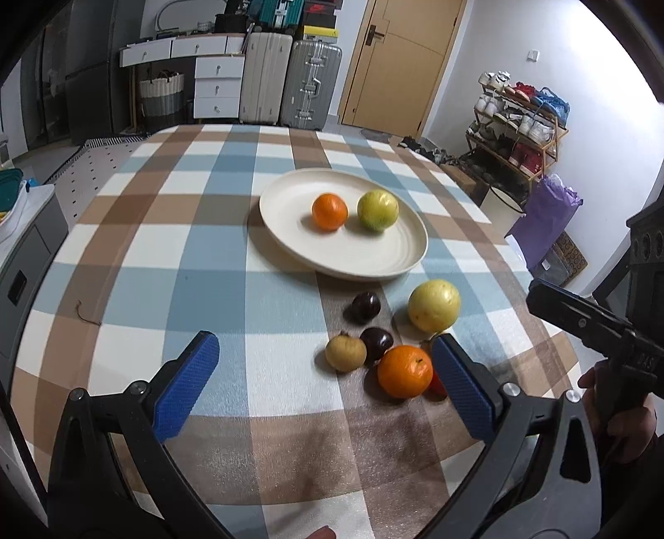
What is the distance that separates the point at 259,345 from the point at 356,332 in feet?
0.31

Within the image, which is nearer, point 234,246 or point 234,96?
point 234,246

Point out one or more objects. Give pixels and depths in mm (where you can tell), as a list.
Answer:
- tan fruit (345, 353): 196 mm
- door (399, 62): 2140 mm
- yellow-green fruit (378, 210): 328 mm
- purple bag (548, 220)
- large yellow fruit (434, 306): 233 mm
- shoe rack (519, 125): 1222 mm

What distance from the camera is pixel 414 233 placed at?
35.9 cm

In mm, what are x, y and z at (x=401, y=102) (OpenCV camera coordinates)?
(911, -1867, 2517)

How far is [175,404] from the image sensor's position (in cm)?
6.4

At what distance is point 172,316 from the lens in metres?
0.21

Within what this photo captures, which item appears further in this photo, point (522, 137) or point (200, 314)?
point (522, 137)

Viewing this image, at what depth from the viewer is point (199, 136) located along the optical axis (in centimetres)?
50.1

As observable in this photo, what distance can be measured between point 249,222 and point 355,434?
0.28 metres

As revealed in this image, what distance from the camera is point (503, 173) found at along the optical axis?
5.203 feet

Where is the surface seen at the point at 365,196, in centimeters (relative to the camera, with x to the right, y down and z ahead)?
(5.6, -8.7, 33.9)

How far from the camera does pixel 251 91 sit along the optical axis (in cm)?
186.5

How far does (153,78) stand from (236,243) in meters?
2.35

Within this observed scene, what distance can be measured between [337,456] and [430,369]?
0.348 feet

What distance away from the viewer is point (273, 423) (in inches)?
6.60

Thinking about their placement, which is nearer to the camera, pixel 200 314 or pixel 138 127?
pixel 200 314

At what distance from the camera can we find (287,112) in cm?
207.3
